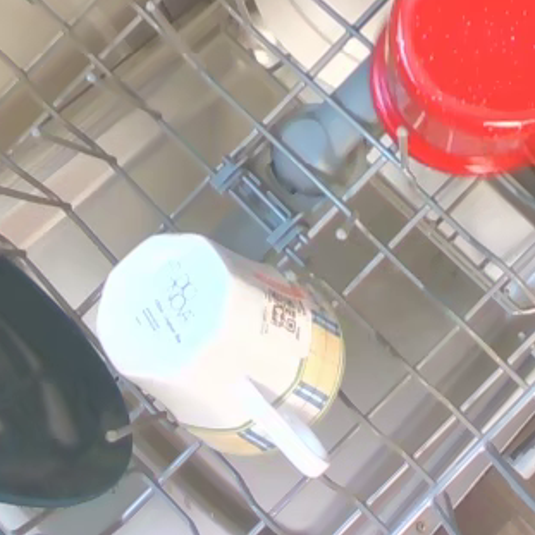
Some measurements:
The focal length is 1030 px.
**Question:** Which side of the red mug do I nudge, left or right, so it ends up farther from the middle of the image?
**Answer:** Left.

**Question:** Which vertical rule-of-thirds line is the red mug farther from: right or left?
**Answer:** Left.

